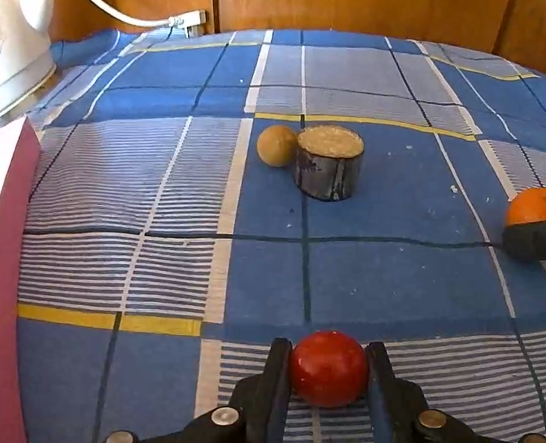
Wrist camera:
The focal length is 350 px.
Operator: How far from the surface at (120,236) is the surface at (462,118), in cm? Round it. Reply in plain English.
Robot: My estimate is 25 cm.
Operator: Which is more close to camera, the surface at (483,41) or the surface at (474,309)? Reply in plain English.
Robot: That would be the surface at (474,309).
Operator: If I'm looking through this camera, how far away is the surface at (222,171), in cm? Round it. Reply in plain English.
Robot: 19 cm or so.
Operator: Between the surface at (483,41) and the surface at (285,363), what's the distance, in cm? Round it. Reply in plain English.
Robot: Straight line: 50 cm.
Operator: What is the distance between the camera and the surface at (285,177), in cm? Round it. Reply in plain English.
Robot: About 19 cm from the camera.
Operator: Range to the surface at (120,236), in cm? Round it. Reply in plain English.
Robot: The camera is 16 cm from the surface at (120,236).
